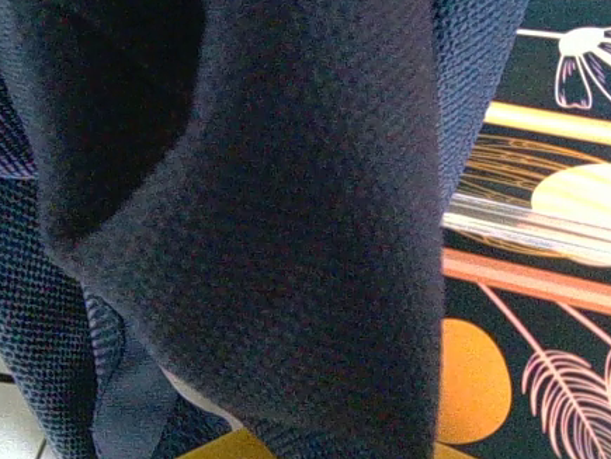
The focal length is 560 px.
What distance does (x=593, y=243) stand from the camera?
820 millimetres

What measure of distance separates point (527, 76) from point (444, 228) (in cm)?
34.9

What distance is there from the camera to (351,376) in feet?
0.198

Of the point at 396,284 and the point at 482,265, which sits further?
the point at 482,265

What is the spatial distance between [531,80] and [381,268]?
0.574 m

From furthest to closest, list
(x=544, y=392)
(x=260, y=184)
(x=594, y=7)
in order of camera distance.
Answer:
(x=544, y=392)
(x=594, y=7)
(x=260, y=184)

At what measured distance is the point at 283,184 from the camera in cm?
5.9

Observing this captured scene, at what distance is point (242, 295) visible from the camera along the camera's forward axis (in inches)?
2.36

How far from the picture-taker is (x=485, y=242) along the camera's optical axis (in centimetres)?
86.5

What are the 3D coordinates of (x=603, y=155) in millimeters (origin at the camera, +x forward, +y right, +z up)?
(648, 348, 87)

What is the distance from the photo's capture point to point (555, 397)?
77.5 centimetres

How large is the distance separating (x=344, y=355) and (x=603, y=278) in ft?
2.888

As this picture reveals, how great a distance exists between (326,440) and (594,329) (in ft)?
2.796

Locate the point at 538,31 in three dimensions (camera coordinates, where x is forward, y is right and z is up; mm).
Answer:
(503, 211, 179)

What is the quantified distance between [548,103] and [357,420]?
1.994 ft

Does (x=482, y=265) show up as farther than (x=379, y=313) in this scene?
Yes

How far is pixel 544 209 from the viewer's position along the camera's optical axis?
2.676ft

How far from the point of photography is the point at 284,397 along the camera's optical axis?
0.199ft

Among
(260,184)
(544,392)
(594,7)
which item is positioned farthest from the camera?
(544,392)

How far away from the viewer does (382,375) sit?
0.060 m

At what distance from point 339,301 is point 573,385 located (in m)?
0.835

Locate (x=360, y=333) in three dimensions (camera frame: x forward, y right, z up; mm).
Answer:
(60, 6, -11)

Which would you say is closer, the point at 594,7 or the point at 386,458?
the point at 386,458
